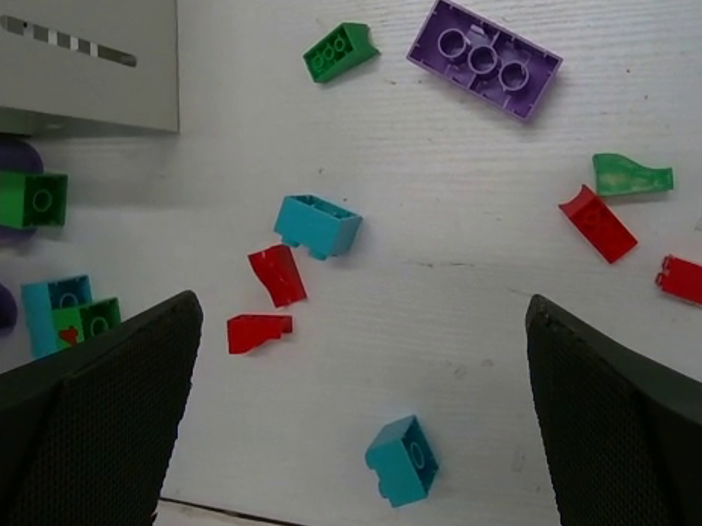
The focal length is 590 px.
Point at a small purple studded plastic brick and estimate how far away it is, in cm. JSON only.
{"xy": [461, 45], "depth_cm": 27.3}
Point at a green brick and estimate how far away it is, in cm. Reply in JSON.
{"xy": [347, 45], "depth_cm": 28.8}
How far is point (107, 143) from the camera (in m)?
0.351
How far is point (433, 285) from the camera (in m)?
0.304
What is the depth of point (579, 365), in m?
0.108
